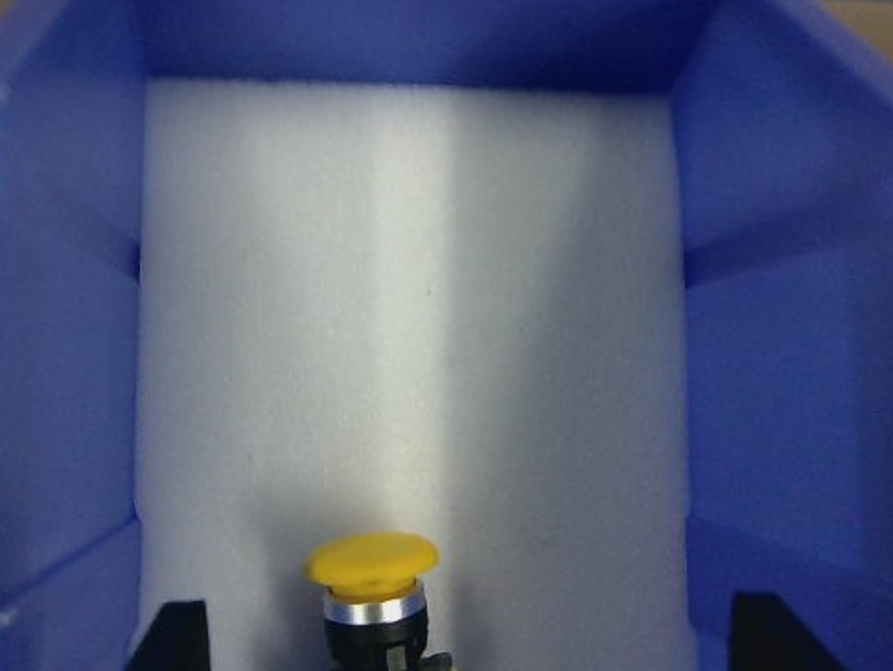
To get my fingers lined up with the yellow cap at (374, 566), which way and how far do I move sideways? Measured left/right from the fingertips, the yellow cap at (374, 566) sits 0.019 m left.
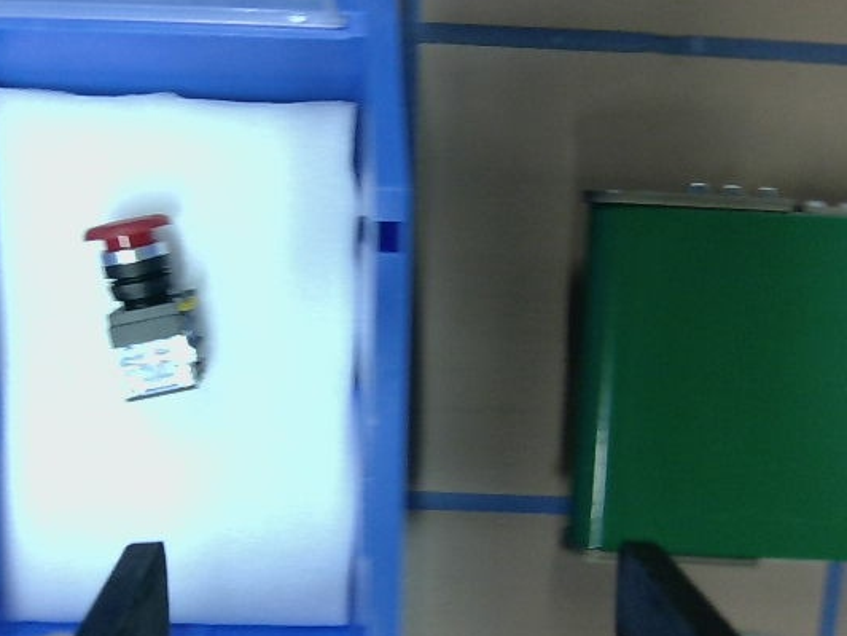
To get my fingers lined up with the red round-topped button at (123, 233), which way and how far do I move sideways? Measured left/right from the fingertips, the red round-topped button at (123, 233) sits 0.109 m left.
